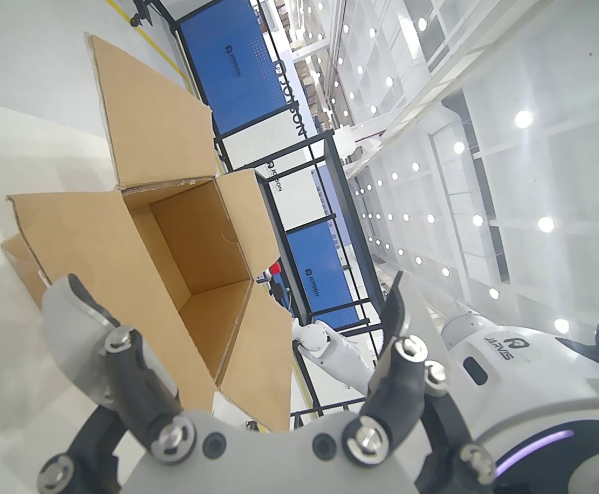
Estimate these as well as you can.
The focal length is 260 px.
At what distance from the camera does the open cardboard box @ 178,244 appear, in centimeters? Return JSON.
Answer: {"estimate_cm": 53.6}
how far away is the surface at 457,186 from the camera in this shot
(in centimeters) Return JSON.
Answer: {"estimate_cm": 480.2}
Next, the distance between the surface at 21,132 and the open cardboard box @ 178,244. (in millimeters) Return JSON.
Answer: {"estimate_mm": 306}
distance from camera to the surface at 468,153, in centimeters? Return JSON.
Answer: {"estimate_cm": 444.2}
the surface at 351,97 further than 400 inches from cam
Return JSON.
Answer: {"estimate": false}
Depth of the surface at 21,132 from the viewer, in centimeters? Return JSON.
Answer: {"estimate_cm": 28.5}
